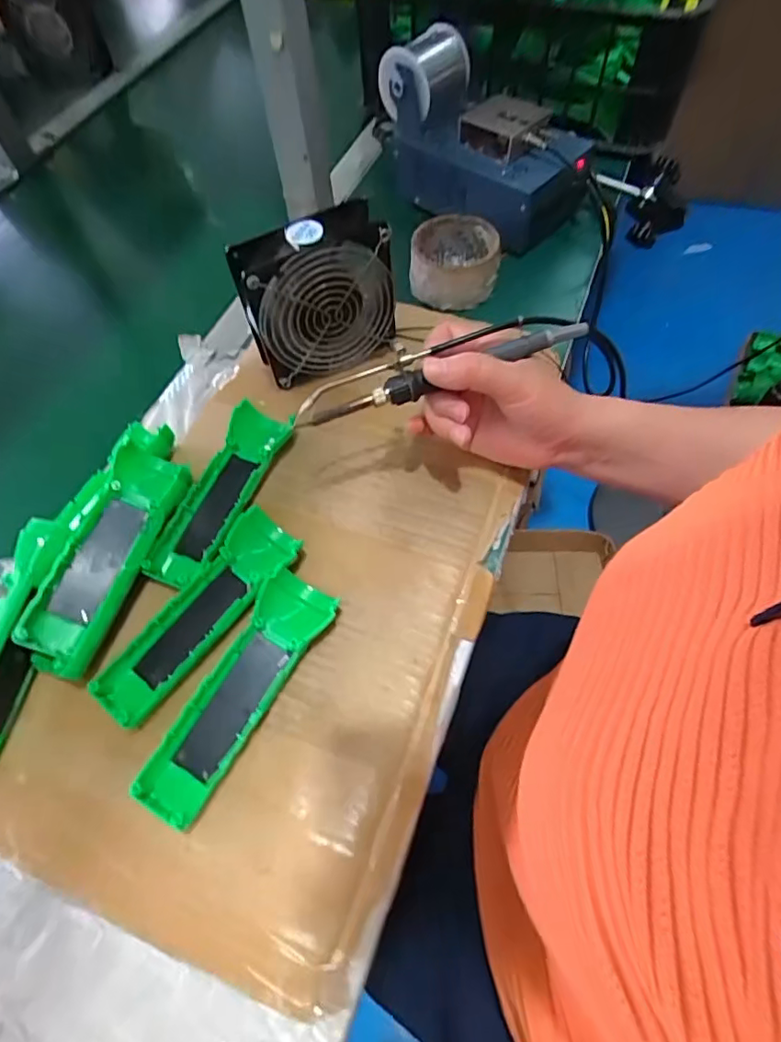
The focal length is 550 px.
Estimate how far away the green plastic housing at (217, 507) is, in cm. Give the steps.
Edge pixels: (266, 415), (166, 586)
Physical size ≈ 15.6 cm
Size in pixels = √((266 − 166)² + (586 − 415)²) = 198 px
Depth = focal length × physical size / size in pixels = 550 × 15.6 / 198 = 43.3 cm
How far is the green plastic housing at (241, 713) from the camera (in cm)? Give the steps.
Edge pixels: (312, 587), (154, 815)
Physical size ≈ 17.8 cm
Size in pixels = √((312 − 154)² + (815 − 587)²) = 277 px
Depth = focal length × physical size / size in pixels = 550 × 17.8 / 277 = 35.3 cm
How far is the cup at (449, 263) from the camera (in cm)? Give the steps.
Edge pixels: (454, 214), (454, 312)
Physical size ≈ 9.7 cm
Size in pixels = 312 − 214 = 98 px
Depth = focal length × physical size / size in pixels = 550 × 9.7 / 98 = 54.4 cm
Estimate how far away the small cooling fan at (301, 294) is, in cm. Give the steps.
Edge pixels: (238, 299), (391, 240)
Physical size ≈ 13.8 cm
Size in pixels = √((391 − 238)² + (299 − 240)²) = 164 px
Depth = focal length × physical size / size in pixels = 550 × 13.8 / 164 = 46.3 cm
